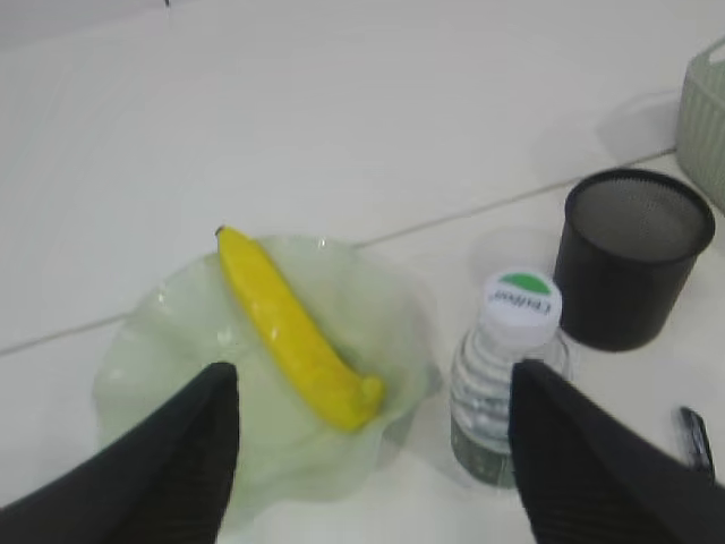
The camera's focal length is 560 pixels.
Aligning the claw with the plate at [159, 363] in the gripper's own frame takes 0.148 meters to the left and 0.142 meters down.
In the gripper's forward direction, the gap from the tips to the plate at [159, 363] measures 0.240 meters.
